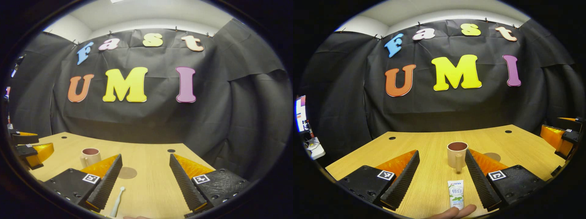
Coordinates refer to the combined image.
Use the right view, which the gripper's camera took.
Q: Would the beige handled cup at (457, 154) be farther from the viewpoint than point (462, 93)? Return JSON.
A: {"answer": false}
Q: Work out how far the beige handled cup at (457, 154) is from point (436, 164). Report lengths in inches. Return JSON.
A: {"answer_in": 4.5}
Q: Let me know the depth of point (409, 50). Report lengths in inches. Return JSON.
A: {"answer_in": 27.2}
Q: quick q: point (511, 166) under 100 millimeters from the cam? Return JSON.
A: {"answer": false}
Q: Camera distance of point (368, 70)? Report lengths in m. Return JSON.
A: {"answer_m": 0.677}
